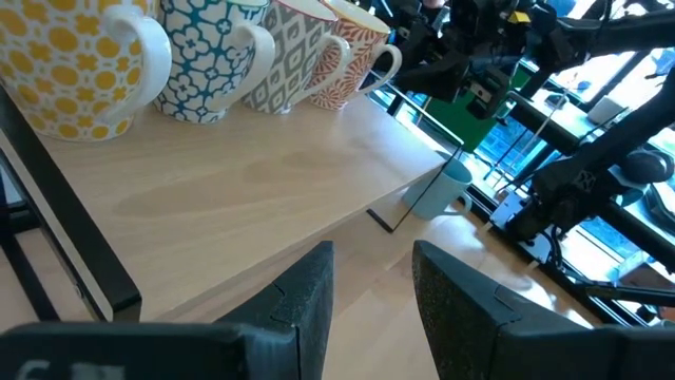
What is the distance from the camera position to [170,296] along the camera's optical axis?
177mm

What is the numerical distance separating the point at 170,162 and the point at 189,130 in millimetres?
45

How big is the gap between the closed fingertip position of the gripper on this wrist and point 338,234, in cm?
37.9

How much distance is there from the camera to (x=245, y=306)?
0.064m

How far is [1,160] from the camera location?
0.606ft

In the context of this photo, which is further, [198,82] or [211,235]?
[198,82]

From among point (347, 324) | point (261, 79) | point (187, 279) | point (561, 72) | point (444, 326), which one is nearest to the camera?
point (444, 326)

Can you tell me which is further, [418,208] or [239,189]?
[418,208]

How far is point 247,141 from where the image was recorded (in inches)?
11.87

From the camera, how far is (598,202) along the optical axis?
37.91 inches

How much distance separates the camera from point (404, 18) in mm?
437

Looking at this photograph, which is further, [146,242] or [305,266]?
[146,242]

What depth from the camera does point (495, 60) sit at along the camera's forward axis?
1.375 feet

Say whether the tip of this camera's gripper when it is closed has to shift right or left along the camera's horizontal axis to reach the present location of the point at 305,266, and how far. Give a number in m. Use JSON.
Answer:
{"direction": "left", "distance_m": 0.019}

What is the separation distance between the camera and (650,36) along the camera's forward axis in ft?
1.423

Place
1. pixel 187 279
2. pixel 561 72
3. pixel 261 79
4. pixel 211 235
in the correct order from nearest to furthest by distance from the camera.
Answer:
pixel 187 279
pixel 211 235
pixel 261 79
pixel 561 72

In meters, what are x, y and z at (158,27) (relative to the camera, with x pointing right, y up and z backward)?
(-0.097, 0.088, -0.179)

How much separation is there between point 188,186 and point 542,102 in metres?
1.237

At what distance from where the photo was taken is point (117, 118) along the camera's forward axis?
220mm

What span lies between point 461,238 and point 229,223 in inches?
19.39

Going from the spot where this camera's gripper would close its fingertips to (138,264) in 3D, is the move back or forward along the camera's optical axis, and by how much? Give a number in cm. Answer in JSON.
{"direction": "forward", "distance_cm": 7.1}

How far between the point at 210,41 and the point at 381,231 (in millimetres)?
376

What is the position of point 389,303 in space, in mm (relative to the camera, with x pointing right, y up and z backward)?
(63, -140, -435)

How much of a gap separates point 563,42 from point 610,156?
26.1 cm

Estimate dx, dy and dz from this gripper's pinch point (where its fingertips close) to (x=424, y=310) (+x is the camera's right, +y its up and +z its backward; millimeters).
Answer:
(13, -13, 16)

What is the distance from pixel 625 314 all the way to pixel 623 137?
33.6 cm

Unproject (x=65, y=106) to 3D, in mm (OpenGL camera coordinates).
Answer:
(-158, 50, -194)
